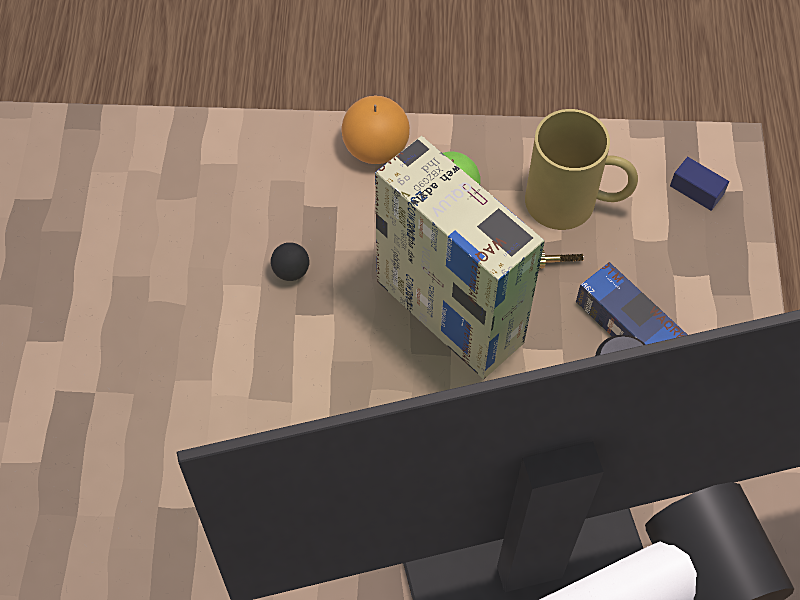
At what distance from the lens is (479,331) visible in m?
1.254

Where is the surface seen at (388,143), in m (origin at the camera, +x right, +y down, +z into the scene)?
(-0.012, -0.165, 1.400)

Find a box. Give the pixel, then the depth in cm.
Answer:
(455, 256), 118.4 cm

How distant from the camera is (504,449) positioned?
96.7 cm

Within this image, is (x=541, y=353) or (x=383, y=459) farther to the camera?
(x=541, y=353)

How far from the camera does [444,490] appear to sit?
1.012 metres

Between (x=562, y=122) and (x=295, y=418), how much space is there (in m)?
0.405

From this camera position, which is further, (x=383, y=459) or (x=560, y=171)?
(x=560, y=171)

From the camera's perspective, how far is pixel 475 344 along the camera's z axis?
1.282 metres

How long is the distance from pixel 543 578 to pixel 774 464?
0.229 metres

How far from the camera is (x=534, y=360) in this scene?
133.7 cm

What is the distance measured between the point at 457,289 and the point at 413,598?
0.285m

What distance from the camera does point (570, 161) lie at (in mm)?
1421

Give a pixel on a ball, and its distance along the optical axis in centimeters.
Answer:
(290, 261), 134.6 centimeters

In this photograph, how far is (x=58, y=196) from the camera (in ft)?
4.678

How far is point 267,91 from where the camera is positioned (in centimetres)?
262.7

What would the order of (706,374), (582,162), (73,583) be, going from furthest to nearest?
(582,162)
(73,583)
(706,374)

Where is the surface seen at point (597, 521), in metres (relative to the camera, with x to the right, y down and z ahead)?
(0.185, 0.208, 1.247)

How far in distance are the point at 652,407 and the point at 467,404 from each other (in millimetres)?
167
